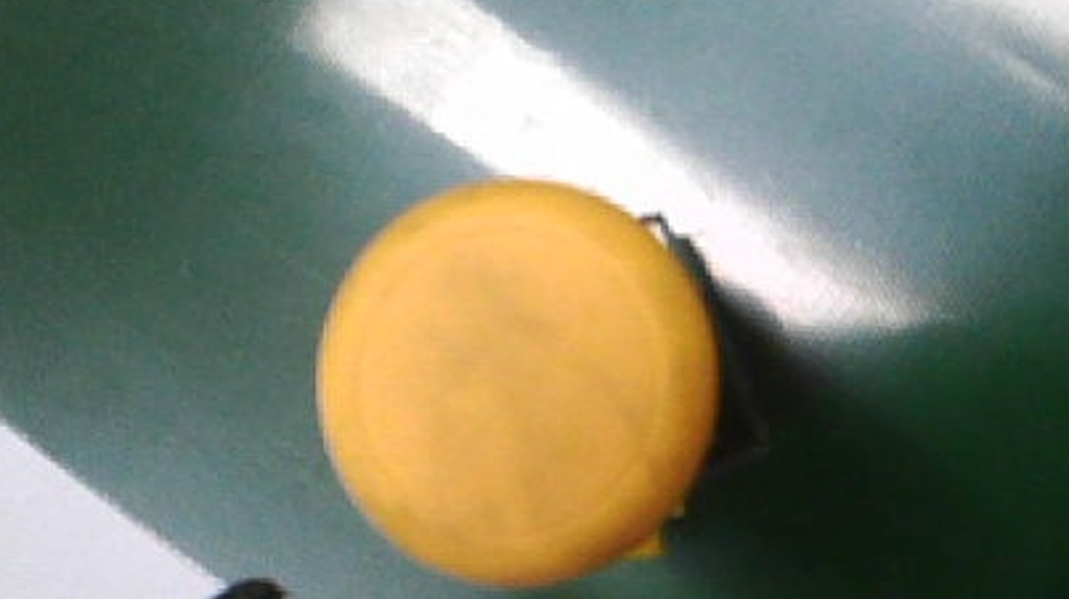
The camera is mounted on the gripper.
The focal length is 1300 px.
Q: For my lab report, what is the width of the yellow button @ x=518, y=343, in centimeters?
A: Approximately 3.6 centimeters
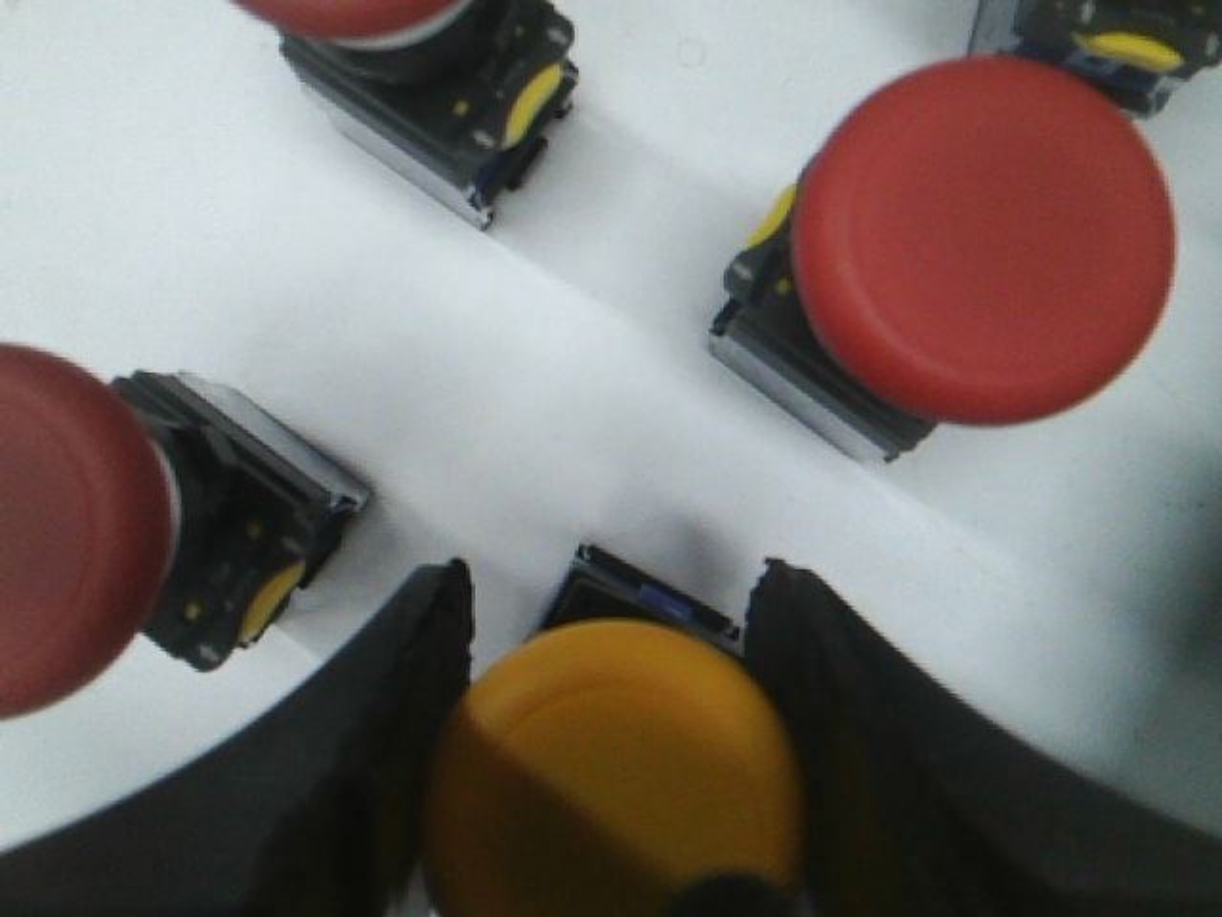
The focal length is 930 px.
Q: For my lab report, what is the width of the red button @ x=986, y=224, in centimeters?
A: Approximately 3.8 centimeters
